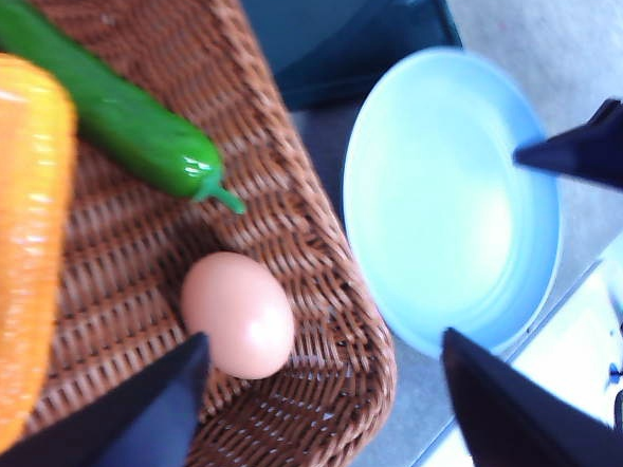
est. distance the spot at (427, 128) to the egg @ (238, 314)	226 mm.
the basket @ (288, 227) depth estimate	228 mm.
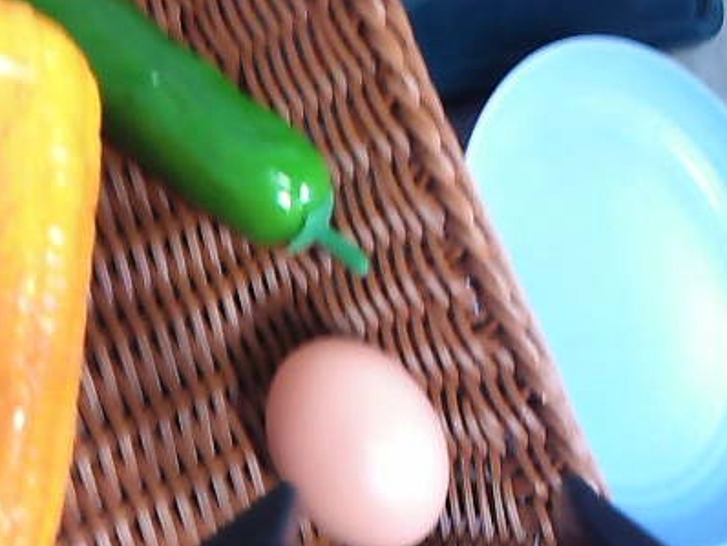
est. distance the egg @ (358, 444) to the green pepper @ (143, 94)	103 mm.
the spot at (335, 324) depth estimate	250 mm.
